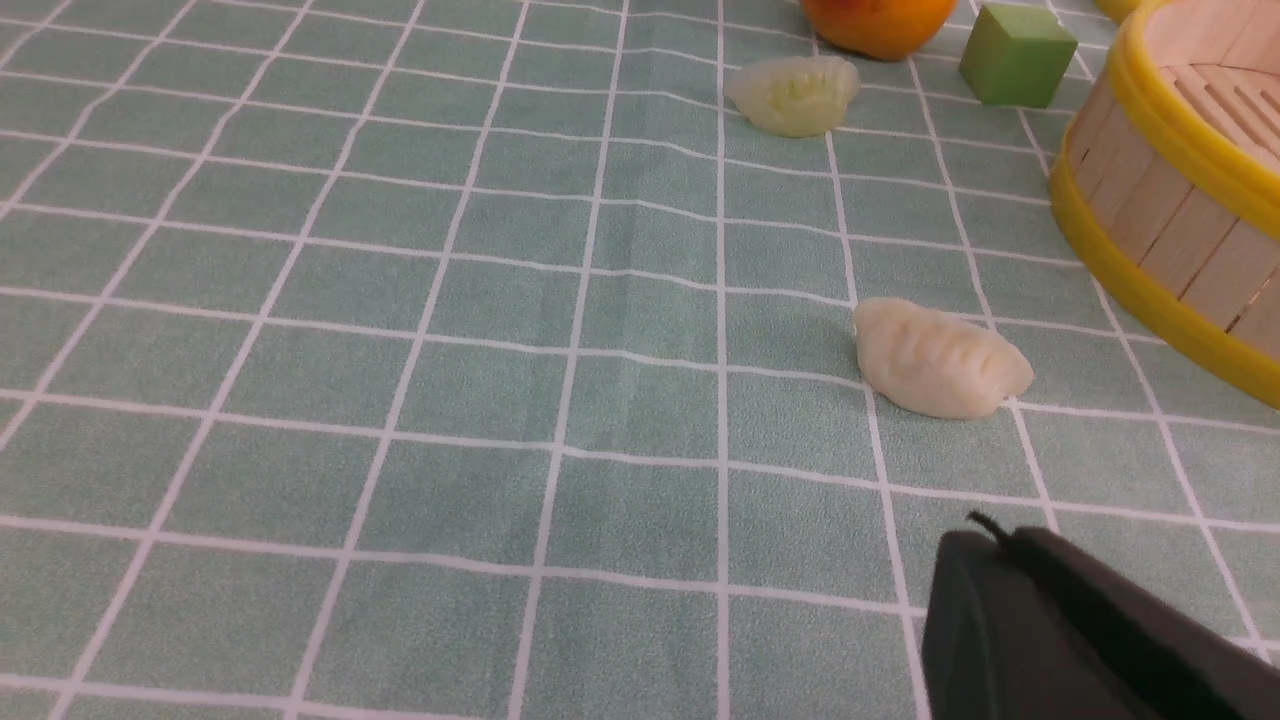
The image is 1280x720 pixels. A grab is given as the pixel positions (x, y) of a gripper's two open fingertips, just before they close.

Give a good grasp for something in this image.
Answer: [[759, 51], [793, 147]]

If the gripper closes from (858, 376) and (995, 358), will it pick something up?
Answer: No

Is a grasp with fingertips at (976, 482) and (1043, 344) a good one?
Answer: No

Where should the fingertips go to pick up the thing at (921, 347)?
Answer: [[912, 299], [945, 429]]

